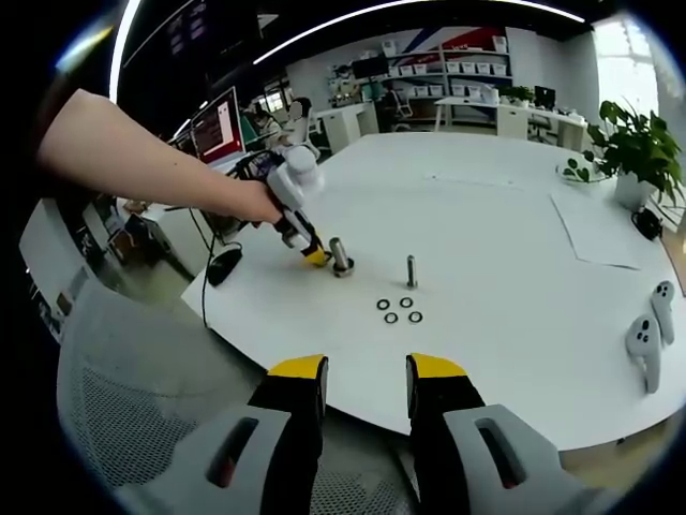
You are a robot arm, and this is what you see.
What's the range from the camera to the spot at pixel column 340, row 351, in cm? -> 27.8 centimetres from the camera.
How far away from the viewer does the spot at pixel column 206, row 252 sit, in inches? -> Estimated at 72.6 inches.
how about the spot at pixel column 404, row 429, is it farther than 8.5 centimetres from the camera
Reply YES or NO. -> YES
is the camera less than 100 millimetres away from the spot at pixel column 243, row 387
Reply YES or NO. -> NO
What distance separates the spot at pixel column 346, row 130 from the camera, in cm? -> That's 329.4 centimetres.
